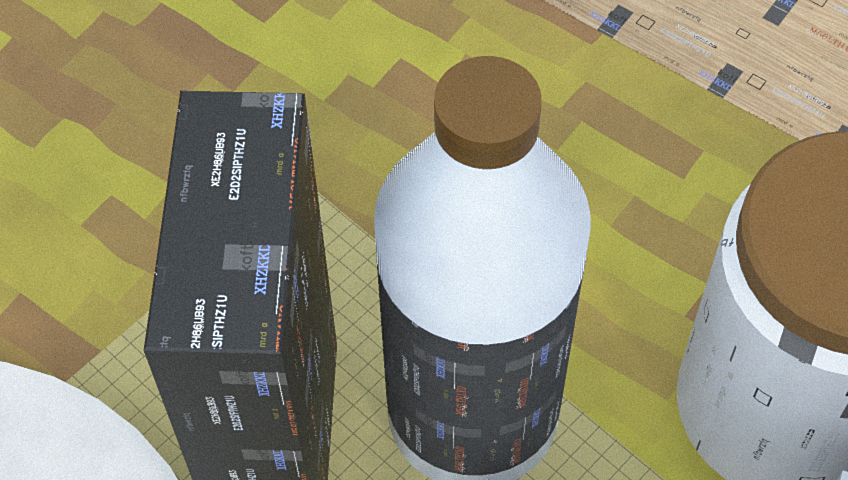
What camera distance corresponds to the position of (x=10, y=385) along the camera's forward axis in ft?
1.945

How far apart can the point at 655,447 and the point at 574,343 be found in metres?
0.054

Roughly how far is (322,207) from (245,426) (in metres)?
0.198

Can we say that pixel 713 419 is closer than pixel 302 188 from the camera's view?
No

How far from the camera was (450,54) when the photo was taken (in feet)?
2.274

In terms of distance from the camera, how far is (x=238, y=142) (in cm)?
45.7

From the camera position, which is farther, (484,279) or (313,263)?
(313,263)

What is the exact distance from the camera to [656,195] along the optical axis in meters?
0.653

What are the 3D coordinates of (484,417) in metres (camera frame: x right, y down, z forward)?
(0.021, 0.062, 0.525)

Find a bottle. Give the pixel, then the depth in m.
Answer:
(479, 279), 0.452 m

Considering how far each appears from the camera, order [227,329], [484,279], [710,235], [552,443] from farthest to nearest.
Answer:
1. [710,235]
2. [552,443]
3. [484,279]
4. [227,329]

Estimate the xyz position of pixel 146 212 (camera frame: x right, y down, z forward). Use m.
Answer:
(-0.119, -0.012, 0.651)

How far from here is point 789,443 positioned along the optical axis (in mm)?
532

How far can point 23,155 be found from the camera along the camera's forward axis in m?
0.667

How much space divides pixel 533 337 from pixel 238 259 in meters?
0.103

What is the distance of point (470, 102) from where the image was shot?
1.380ft

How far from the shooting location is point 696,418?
57.2 centimetres
